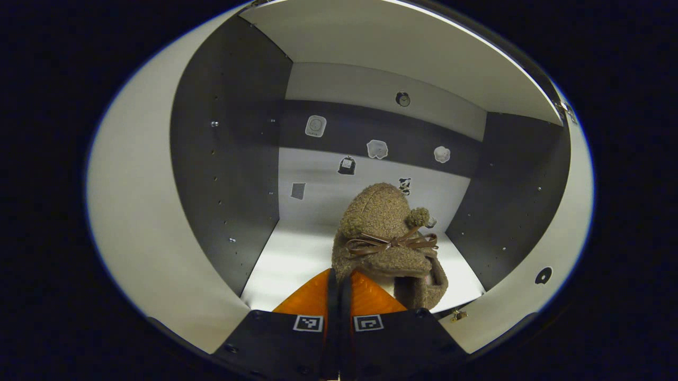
closer to camera: point 257,304 or point 196,210? -> Point 196,210.
Tell me the distance between the camera and point 415,116. -> About 31.1 cm.
What distance is point 376,108 from the camera at? -> About 30.7 cm.
Which is closer to where the photo was taken from, point 272,246 or point 238,266? -> Point 238,266.
